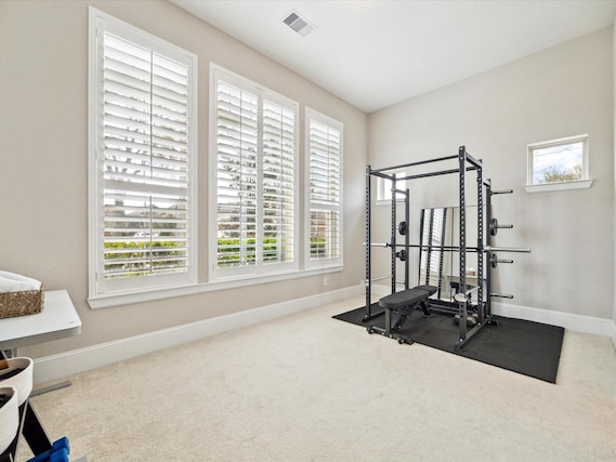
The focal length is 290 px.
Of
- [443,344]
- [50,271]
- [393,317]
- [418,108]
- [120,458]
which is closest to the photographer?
[120,458]

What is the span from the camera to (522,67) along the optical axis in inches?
137

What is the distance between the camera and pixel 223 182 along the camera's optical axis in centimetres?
304

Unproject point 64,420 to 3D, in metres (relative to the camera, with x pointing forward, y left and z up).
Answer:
(1.66, 1.36, -1.06)

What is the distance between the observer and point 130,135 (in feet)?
7.94

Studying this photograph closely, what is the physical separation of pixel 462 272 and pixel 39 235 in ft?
11.2

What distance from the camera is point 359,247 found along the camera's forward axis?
4933 mm

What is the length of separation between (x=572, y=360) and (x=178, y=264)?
3.47 metres

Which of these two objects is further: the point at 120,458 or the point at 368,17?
the point at 368,17

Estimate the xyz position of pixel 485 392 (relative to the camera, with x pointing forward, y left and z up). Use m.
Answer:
(1.93, -1.17, -1.07)

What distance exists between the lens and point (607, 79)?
2981 mm

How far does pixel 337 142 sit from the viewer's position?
4.48 meters

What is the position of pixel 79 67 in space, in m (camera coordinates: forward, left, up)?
(2.22, 1.72, 1.23)

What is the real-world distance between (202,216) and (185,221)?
18 centimetres

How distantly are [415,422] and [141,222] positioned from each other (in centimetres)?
244

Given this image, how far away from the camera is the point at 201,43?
115 inches

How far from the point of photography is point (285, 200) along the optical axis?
3665 mm

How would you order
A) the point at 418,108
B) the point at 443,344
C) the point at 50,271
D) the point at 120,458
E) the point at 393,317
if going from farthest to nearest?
the point at 418,108 → the point at 393,317 → the point at 443,344 → the point at 50,271 → the point at 120,458

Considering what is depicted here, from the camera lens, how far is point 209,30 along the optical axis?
9.77 feet

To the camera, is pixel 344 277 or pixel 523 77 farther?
pixel 344 277

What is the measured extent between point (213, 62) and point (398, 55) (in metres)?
2.13

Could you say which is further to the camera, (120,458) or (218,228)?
(218,228)

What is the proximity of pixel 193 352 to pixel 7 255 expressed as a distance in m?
1.47
